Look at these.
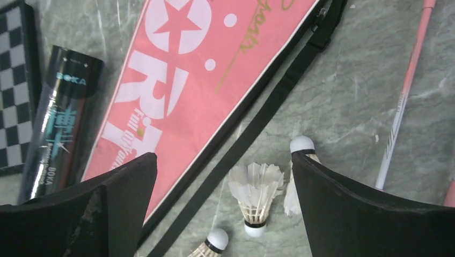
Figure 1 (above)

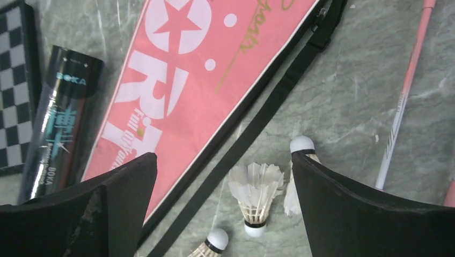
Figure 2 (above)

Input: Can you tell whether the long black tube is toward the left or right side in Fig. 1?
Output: Left.
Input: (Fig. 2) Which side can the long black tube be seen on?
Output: Left.
